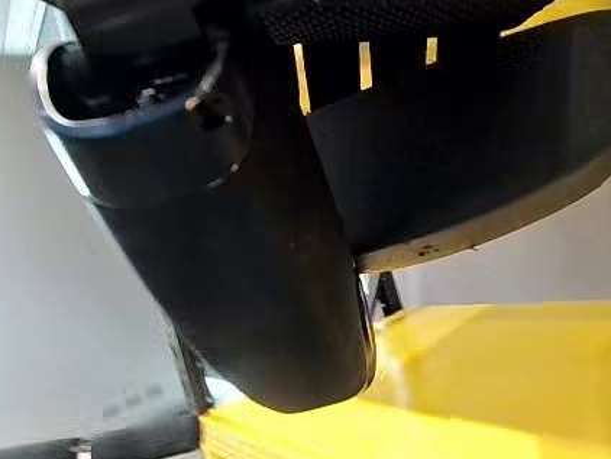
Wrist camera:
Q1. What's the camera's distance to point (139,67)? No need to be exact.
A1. In camera coordinates, point (139,67) has a depth of 2 in.

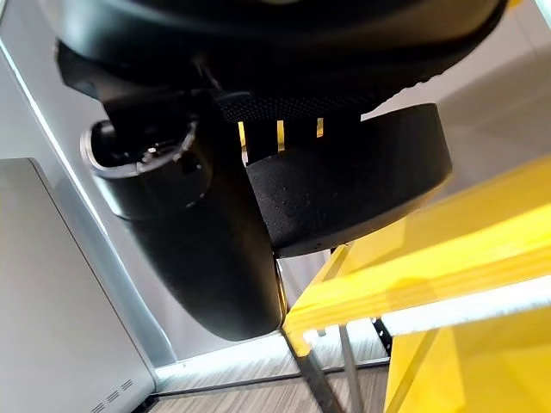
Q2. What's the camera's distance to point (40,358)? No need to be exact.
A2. In camera coordinates, point (40,358) has a depth of 47 in.

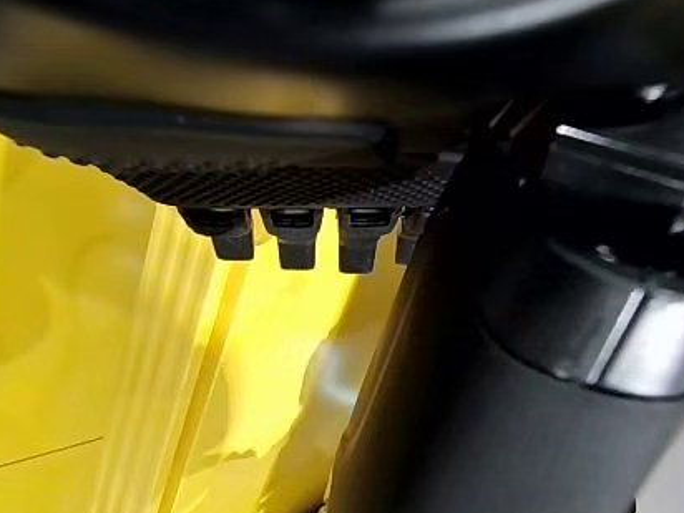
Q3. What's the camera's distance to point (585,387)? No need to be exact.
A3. In camera coordinates, point (585,387) has a depth of 2 in.

